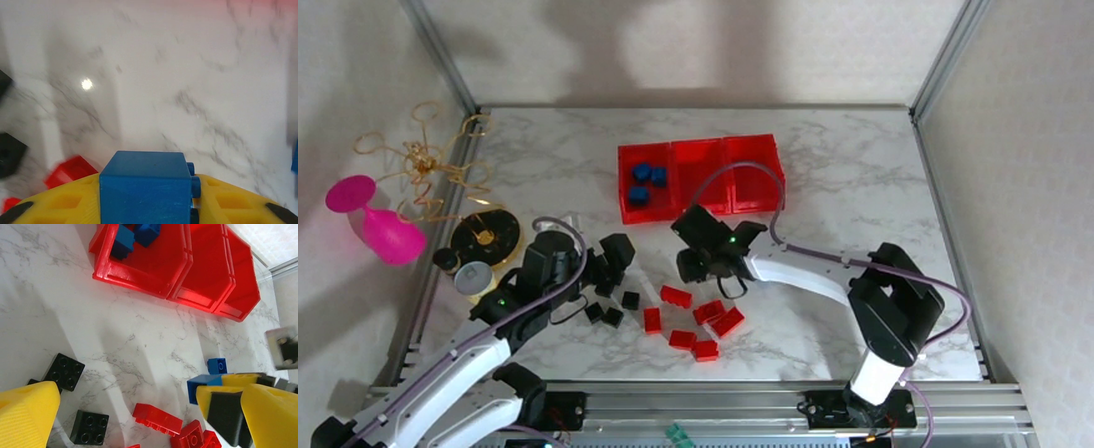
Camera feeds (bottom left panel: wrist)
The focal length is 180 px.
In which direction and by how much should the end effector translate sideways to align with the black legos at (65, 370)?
3.5 in to the left.
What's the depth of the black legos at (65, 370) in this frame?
Approximately 7.4 in.
